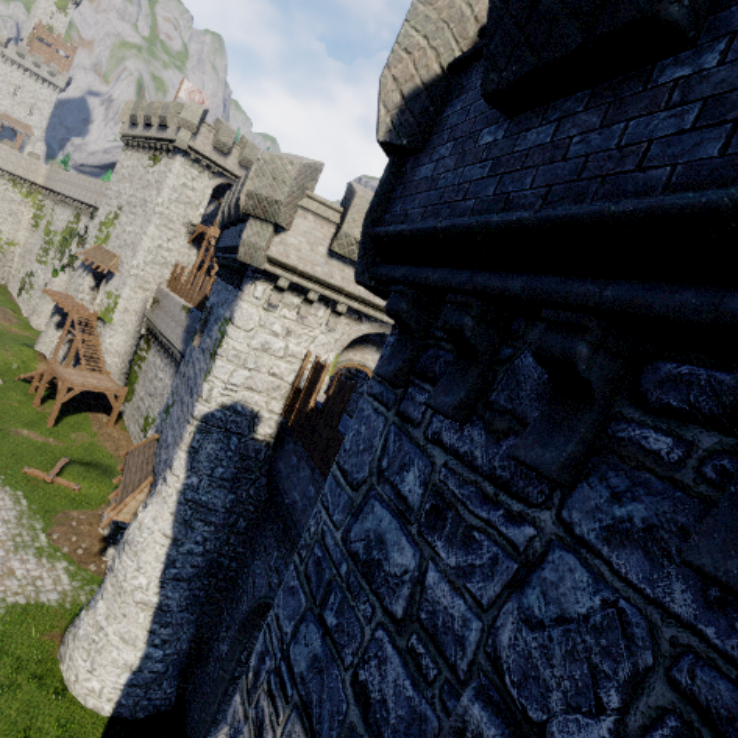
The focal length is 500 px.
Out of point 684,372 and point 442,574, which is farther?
point 442,574

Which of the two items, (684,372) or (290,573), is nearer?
(684,372)

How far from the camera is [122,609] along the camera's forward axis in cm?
1483

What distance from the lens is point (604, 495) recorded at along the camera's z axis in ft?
8.54

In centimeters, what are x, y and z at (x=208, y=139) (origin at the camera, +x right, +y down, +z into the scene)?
(-1200, -1707, 3493)

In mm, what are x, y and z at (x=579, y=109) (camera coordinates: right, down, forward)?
(1197, -1505, 2932)

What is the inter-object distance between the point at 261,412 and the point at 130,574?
6.20m

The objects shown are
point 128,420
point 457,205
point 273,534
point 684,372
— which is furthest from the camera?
point 128,420

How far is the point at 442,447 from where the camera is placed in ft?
12.5

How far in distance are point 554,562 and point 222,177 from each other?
40.3 metres

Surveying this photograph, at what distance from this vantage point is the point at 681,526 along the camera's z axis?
89.3 inches

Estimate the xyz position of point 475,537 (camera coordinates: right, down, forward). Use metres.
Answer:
(0.63, 1.02, 3.24)

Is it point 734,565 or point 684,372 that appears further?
point 684,372

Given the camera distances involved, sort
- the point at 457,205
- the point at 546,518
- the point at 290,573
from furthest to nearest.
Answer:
1. the point at 290,573
2. the point at 457,205
3. the point at 546,518

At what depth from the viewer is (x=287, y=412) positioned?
49.7ft

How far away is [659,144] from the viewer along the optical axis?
2.36m

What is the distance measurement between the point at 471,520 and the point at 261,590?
41.5 feet

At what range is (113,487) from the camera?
26.5 metres

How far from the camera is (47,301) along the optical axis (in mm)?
47509

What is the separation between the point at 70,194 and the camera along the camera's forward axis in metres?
50.2

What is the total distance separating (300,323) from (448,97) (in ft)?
36.5

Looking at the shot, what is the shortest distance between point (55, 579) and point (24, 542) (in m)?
2.55

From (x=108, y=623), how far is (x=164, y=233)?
93.2ft
